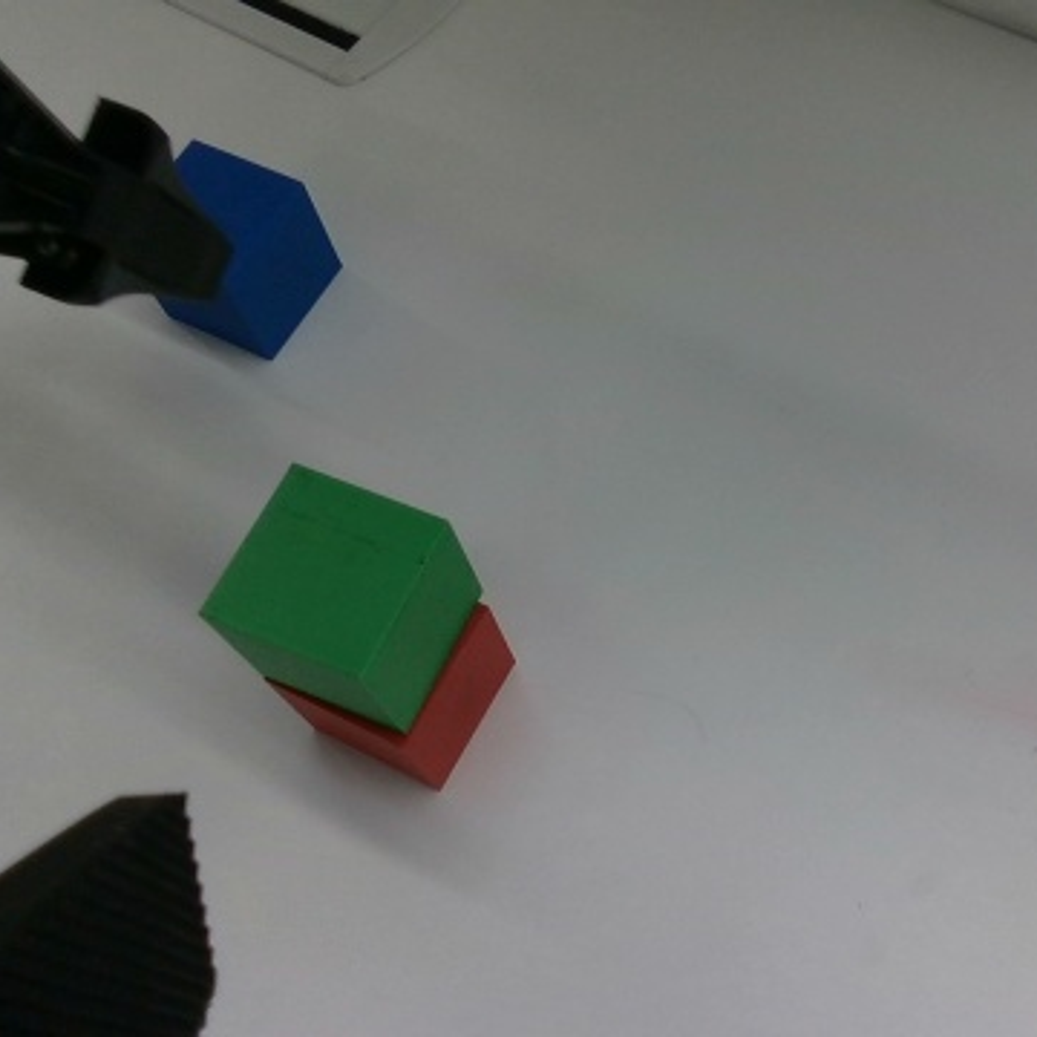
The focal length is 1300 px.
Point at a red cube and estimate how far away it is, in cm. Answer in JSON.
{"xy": [456, 710], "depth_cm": 39.7}
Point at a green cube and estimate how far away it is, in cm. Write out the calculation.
Pixel: (344, 594)
Opposite edges: (244, 543), (450, 646)
Size in pixels = √((450 - 244)² + (646 - 543)²) = 230 px
Actual size ≈ 6.3 cm
Depth = focal length × actual size / size in pixels = 1300 × 6.3 / 230 = 35.6 cm
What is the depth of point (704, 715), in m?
0.420
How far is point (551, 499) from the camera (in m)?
0.458
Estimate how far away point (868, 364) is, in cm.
47.3
